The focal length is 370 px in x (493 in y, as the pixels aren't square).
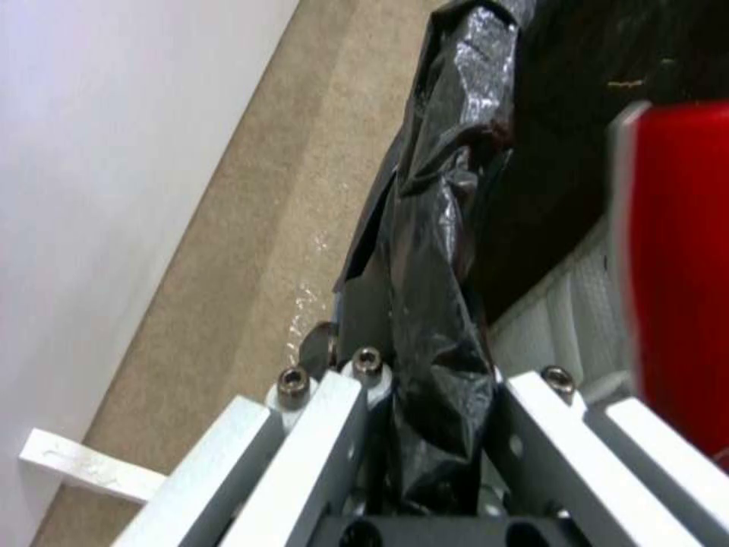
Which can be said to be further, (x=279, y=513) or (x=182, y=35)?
(x=182, y=35)

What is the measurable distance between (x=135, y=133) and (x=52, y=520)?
0.35 metres

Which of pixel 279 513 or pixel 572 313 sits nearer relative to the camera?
pixel 279 513

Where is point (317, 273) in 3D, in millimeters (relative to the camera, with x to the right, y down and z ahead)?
(-75, 1, 625)

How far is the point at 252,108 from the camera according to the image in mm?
769

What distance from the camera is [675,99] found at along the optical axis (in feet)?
0.56

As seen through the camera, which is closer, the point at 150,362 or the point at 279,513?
the point at 279,513

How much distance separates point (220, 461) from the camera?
7.2 cm

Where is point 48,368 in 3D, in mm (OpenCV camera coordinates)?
(-323, 74, 384)

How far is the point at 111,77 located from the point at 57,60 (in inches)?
2.54

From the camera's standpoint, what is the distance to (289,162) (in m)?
0.72

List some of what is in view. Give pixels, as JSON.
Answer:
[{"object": "black liner", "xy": [436, 229]}]

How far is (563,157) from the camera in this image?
0.606ft

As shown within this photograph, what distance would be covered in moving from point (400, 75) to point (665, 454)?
0.90m

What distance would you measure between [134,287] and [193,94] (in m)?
0.23

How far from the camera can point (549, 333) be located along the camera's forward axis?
237 mm

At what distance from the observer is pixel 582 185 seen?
19.8cm

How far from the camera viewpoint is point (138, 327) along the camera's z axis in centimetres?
52.7
